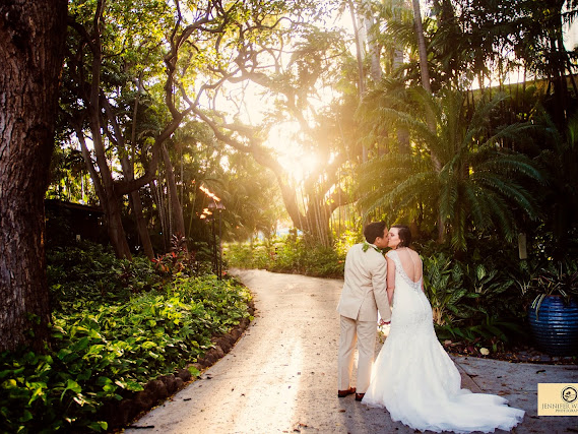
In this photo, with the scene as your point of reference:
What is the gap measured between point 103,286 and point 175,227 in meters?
13.7

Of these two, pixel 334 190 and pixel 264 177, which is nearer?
pixel 334 190

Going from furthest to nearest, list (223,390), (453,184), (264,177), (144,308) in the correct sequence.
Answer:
(264,177)
(453,184)
(144,308)
(223,390)

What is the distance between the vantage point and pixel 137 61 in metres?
14.5

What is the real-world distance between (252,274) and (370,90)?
31.1ft

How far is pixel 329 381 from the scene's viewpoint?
205 inches

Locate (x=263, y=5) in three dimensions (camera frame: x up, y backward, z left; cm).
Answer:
(620, -1301, 74)

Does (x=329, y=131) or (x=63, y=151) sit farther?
(x=63, y=151)

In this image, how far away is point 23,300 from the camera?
4.25 meters

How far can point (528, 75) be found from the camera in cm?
1391

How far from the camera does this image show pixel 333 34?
53.3 feet

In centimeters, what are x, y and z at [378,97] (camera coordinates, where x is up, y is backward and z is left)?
(366, -1348, -273)

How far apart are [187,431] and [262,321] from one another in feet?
17.2

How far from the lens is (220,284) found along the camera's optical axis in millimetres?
10741

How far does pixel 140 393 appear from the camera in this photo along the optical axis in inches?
176

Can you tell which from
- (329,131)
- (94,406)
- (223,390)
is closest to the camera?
(94,406)

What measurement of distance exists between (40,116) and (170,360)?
10.4ft

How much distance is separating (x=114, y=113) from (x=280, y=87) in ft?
24.7

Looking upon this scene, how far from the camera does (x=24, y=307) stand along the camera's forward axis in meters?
4.25

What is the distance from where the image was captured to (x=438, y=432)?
3.69m

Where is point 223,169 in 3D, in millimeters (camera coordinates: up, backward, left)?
(3450, -32047, 4688)

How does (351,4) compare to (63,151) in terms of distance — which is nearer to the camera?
(351,4)

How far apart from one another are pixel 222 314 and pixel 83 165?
18.5 metres
